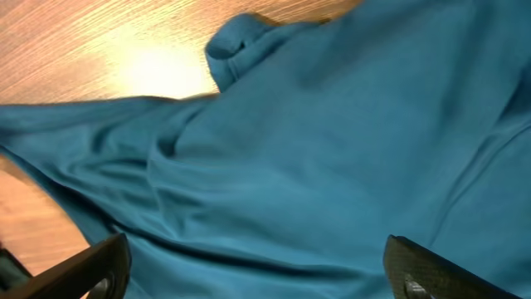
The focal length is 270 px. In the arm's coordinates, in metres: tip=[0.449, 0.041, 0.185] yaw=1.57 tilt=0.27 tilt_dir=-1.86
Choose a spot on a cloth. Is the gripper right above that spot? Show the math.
Cloth: at (357, 142)
Where the gripper would land: (314, 119)
Error right in the picture: about 0.044 m
Error up in the picture: about -0.020 m
Picture right, in the arm's axes = (cos(yaw), sin(yaw)) = (cos(1.57), sin(1.57)) = (0.001, 1.000)
Picture up, in the arm's axes = (-sin(yaw), cos(yaw)) = (-1.000, 0.001)
Move = error right * picture right + error up * picture up = 0.044 * (0.001, 1.000) + (-0.020) * (-1.000, 0.001) = (0.020, 0.044) m
Target = tip + move = (0.449, 0.041) + (0.020, 0.044) = (0.469, 0.085) m
Length of the move = sqrt(0.020^2 + 0.044^2) = 0.048 m
Lined up (within 0.02 m)? 0.048 >= 0.02, so no
